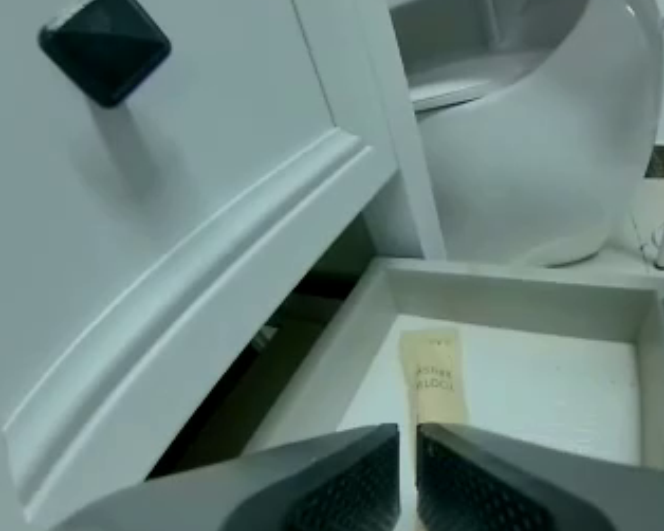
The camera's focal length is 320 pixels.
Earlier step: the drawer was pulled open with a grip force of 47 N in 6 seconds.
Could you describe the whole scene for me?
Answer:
A gripper with dark, textured fingertips is held over an open white drawer that has a slim beige packet with printed lettering inside. A white cabinet front with a dark pyramid-shaped knob fills the upper left. Behind the drawer, on the right, is a glossy white curved fixture that looks like a toilet.
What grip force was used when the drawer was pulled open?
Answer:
47 N
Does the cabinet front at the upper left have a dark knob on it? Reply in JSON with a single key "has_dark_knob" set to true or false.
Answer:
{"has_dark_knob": true}
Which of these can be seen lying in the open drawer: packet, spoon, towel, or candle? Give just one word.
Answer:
Packet
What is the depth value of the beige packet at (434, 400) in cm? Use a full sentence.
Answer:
The camera is separated from the beige packet at (434, 400) by 20.1 cm.
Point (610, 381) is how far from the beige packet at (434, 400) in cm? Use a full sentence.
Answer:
Going straight from the beige packet at (434, 400) to point (610, 381) covers 12.7 cm.
